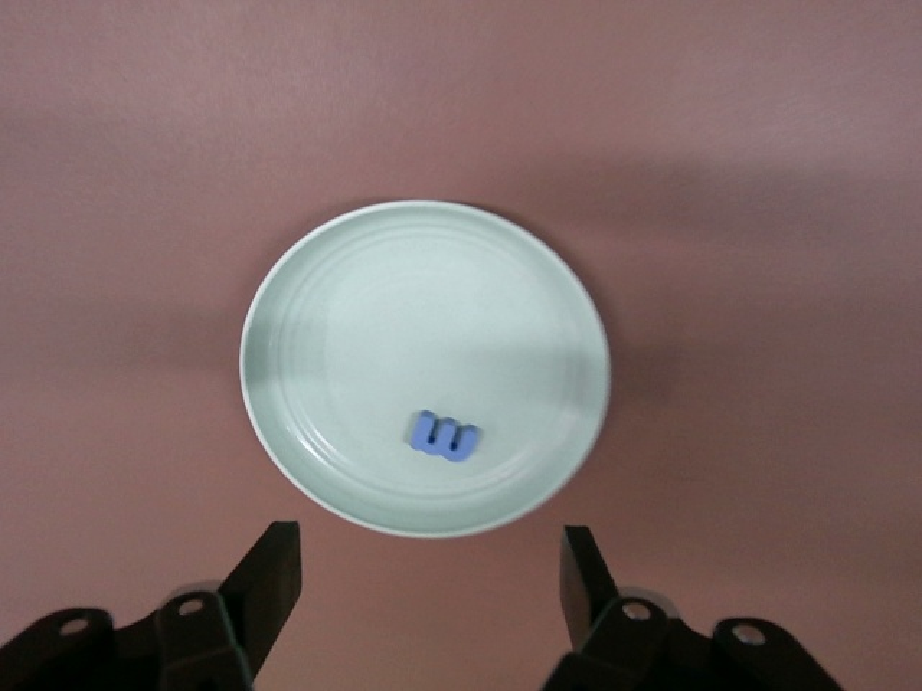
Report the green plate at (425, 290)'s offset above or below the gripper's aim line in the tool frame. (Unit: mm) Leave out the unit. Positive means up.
83
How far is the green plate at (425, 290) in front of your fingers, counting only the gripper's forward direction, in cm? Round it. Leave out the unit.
15
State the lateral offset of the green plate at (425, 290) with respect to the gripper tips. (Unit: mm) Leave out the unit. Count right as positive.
-12
